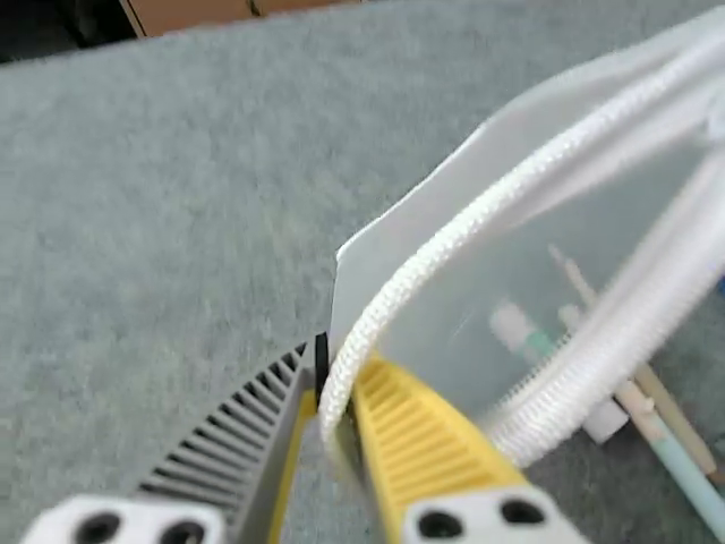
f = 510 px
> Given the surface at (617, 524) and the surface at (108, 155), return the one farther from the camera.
The surface at (108, 155) is farther.
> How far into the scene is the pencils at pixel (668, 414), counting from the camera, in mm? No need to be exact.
About 256 mm from the camera.
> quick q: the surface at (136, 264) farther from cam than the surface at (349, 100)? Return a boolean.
False
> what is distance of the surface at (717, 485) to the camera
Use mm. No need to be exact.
That's 243 mm.
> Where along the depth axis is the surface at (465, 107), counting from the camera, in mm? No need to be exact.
386 mm, roughly.
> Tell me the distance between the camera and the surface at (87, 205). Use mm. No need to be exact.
Depth: 375 mm.
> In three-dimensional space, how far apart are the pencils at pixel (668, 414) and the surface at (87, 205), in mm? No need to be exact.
About 391 mm, straight-line.
